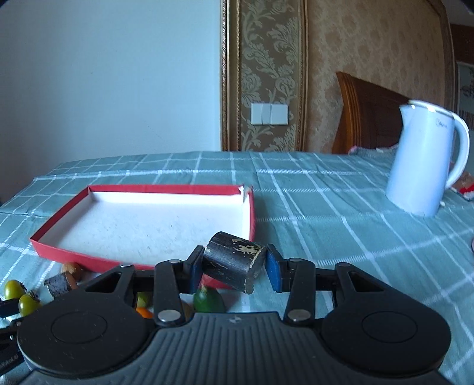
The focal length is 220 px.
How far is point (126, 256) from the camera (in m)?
0.26
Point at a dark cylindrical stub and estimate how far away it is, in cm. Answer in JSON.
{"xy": [233, 259], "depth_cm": 12.0}
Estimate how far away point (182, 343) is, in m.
0.04
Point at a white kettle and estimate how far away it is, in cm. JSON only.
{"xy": [418, 179], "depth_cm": 33.1}
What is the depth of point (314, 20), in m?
0.79
